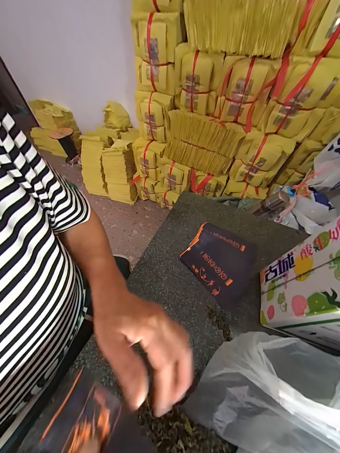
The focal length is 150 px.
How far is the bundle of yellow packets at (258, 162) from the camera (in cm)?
79.8
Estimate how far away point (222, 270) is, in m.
0.314
